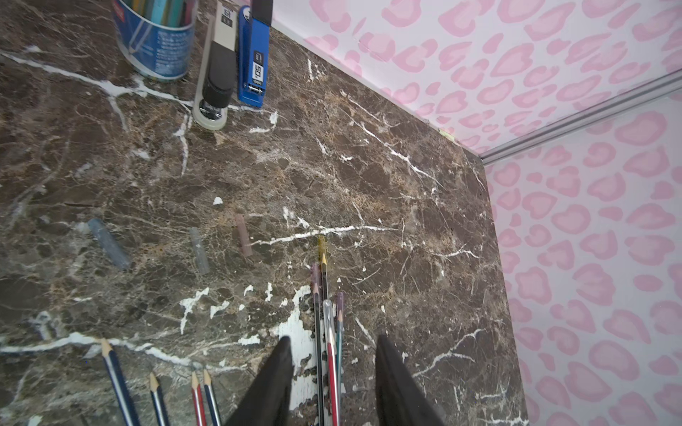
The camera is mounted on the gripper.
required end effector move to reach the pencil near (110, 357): Left by 184 millimetres, down by 101 millimetres, forward by 63 millimetres.
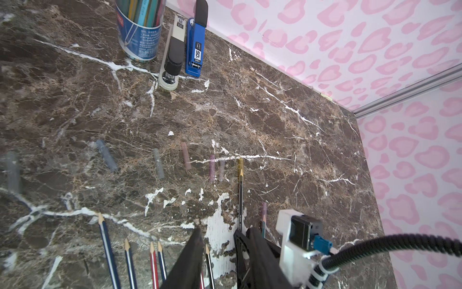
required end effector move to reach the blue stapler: Left by 57 millimetres, up by 147 millimetres, forward by 346 millimetres.
